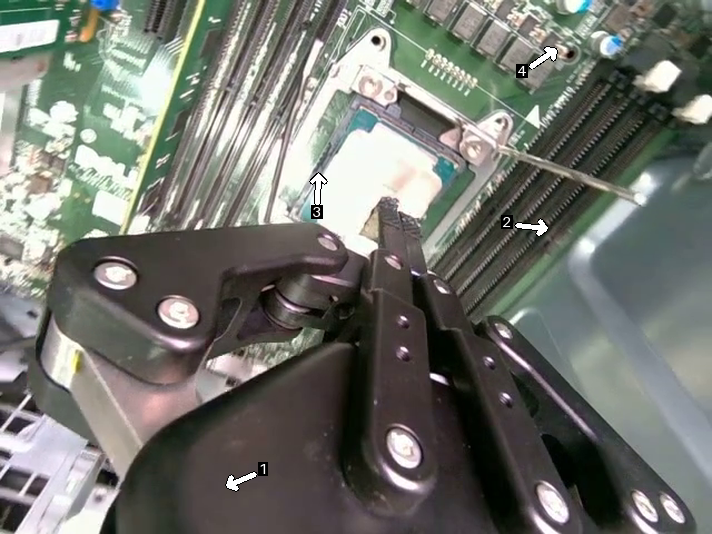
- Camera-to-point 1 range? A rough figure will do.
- roughly 5 centimetres
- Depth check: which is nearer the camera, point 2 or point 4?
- point 4
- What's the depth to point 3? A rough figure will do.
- roughly 18 centimetres
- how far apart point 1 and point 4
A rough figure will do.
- roughly 17 centimetres
